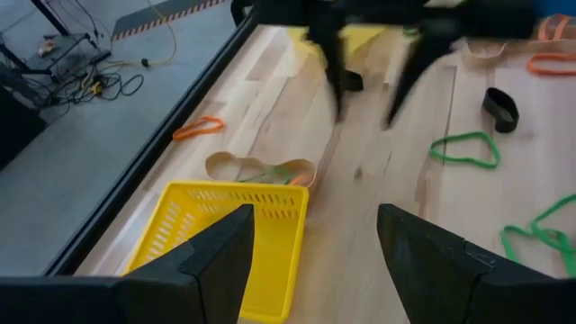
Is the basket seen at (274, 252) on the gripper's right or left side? left
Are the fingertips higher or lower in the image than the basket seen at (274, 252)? higher
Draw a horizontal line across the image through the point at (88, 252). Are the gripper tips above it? yes
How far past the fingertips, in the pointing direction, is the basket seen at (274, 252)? 14.8 cm
